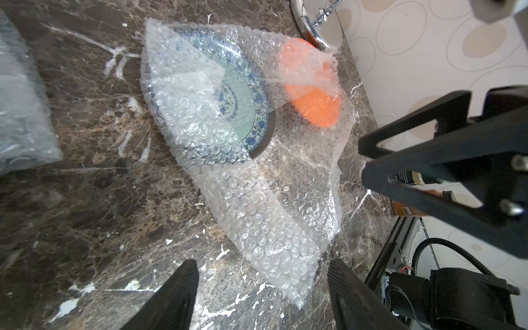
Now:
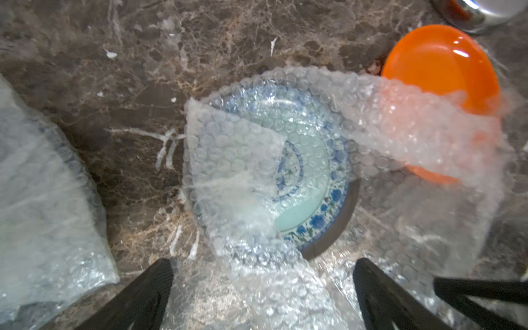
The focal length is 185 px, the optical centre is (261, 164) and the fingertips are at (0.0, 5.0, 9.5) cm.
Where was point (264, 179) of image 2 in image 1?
[212, 90]
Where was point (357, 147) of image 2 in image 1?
[271, 90]
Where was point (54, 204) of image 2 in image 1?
out of view
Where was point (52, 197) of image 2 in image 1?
out of view
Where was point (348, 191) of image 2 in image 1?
[268, 120]
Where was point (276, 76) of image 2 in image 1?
[215, 28]
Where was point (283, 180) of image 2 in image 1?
[224, 107]
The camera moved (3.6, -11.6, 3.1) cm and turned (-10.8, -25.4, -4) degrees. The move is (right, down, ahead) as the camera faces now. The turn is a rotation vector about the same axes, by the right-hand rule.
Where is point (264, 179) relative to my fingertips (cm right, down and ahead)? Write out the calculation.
Match in image 1: (212, 90)
Lens distortion: small
Corrected for the turn = (212, 90) rotated by (10.8, 25.4, 4) degrees = (302, 46)
Disparity in y = 46 − 179 = -133 px
Pixels from centre = 46 − 164 = -118 px
Depth = (focal length × move down − pixels from centre × move ahead) ÷ disparity = (185 × (-11.6) − (-118) × 3.1) ÷ (-133) = (-2146 − (-365.8)) ÷ (-133) = -1780.2 ÷ (-133) = 13.4 cm
Right of the camera = (x − centre x) × depth ÷ focal length = (264 − 261) × 13.4 ÷ 185 = 0.2 cm
Down from the camera = (y − centre y) × depth ÷ focal length = (179 − 164) × 13.4 ÷ 185 = 1.1 cm
From the fingertips = (right, down, depth) − fingertips = (0.2, 1.1, 13.4) − (0.0, 5.0, 9.5) = (0.2, -3.9, 3.9) cm
Would the fingertips close on that exact spot? no
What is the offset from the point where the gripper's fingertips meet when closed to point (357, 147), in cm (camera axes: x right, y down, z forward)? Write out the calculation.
Match in image 1: (271, 90)
Lens distortion: small
Corrected for the turn = (271, 90) rotated by (10.8, 25.4, 4) degrees = (377, 34)
Disparity in y = 34 − 147 = -113 px
Pixels from centre = 34 − 164 = -130 px
Depth = (focal length × move down − pixels from centre × move ahead) ÷ disparity = (185 × (-11.6) − (-130) × 3.1) ÷ (-113) = (-2146 − (-403)) ÷ (-113) = -1743 ÷ (-113) = 15.4 cm
Right of the camera = (x − centre x) × depth ÷ focal length = (357 − 261) × 15.4 ÷ 185 = 8.0 cm
Down from the camera = (y − centre y) × depth ÷ focal length = (147 − 164) × 15.4 ÷ 185 = -1.4 cm
From the fingertips = (right, down, depth) − fingertips = (8.0, -1.4, 15.4) − (0.0, 5.0, 9.5) = (8.0, -6.4, 5.9) cm
Would the fingertips close on that exact spot? no
